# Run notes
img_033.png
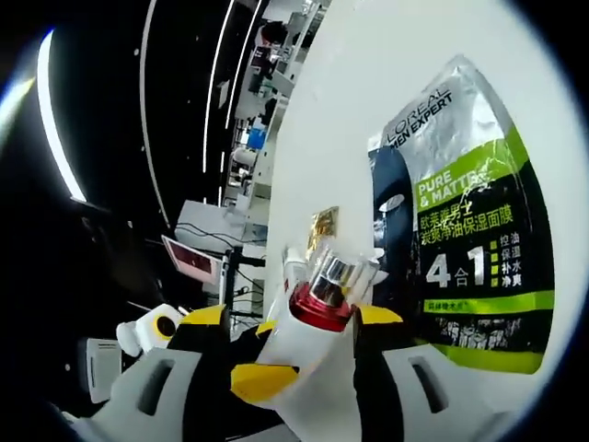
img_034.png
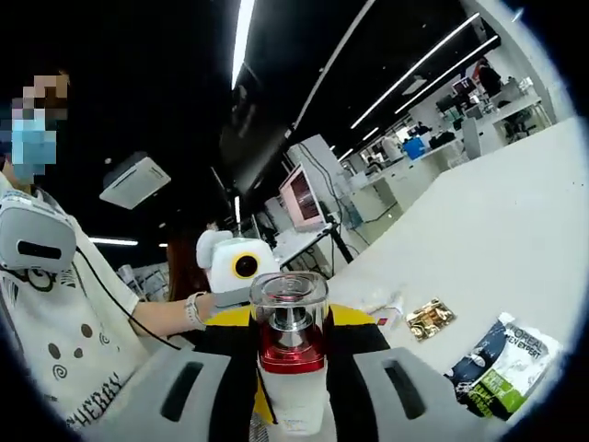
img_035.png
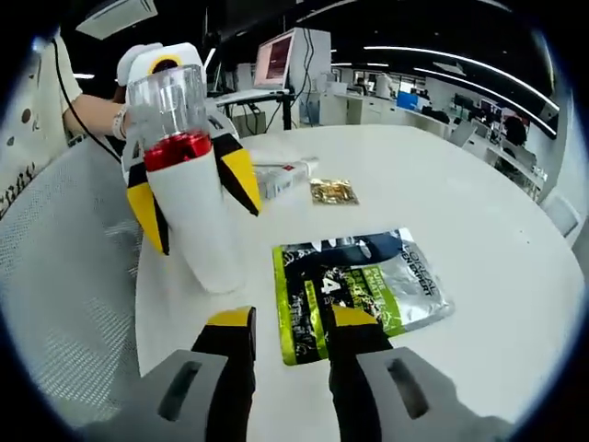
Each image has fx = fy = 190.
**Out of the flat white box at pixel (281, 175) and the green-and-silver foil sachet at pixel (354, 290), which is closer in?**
green-and-silver foil sachet

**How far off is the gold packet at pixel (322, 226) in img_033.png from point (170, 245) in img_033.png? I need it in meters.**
0.621

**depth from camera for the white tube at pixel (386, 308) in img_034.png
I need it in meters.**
0.255

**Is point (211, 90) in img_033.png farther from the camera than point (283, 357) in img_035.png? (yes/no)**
yes

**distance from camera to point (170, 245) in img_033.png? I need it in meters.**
0.614

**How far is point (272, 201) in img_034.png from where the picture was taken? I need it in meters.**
5.827

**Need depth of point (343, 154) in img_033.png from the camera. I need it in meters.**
0.204

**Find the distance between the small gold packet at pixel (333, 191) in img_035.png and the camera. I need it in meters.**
0.278

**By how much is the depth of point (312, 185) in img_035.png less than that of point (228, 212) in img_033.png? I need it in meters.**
3.875

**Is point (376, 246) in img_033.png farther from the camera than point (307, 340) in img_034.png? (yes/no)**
yes

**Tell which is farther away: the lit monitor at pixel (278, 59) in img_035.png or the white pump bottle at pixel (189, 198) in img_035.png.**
lit monitor

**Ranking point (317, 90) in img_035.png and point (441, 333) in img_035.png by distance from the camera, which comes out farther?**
point (317, 90) in img_035.png

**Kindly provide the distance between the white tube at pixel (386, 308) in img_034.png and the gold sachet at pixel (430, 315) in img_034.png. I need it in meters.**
0.073

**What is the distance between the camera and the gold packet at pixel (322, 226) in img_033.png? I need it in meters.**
0.230

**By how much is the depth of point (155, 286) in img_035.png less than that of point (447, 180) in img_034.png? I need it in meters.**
0.504

